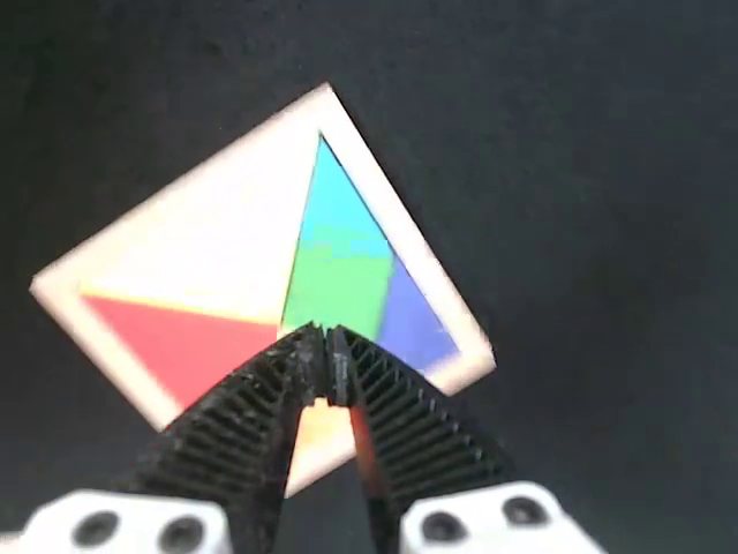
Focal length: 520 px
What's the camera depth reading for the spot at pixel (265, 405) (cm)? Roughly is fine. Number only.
10
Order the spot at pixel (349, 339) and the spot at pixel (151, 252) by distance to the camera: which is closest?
spot at pixel (349, 339)
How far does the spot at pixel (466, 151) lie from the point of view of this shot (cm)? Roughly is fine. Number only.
19
